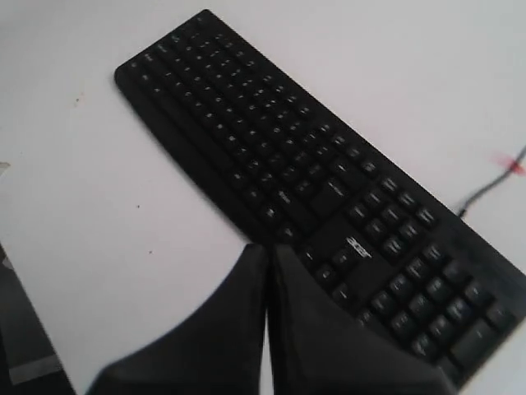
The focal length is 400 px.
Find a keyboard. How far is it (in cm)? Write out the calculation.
Position in the image: (292, 176)
Endpoints: (142, 51), (497, 347)
Span in pixels = sqrt((497 - 142)**2 + (347 - 51)**2) = 462 px
Real span ~ 44.1 cm
Depth = focal length * real span / span in pixels = 400 * 44.1 / 462 = 38.2 cm
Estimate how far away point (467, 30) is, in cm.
45.9
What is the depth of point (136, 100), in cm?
44.1
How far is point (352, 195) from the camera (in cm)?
35.4
